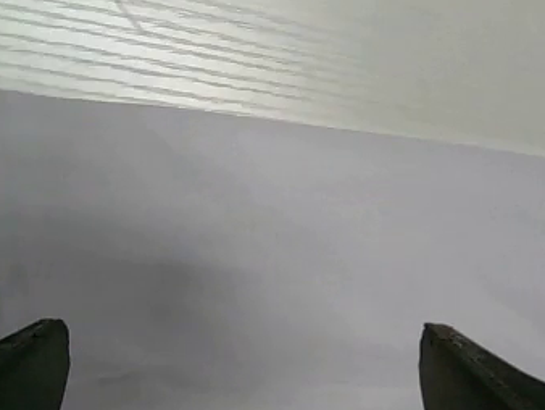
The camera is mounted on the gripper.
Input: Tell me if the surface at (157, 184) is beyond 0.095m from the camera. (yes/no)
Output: Yes
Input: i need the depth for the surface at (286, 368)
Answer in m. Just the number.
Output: 0.264
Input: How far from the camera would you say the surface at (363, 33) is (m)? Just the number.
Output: 0.254
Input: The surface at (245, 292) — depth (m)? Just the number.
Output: 0.253
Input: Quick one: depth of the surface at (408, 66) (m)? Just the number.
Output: 0.262
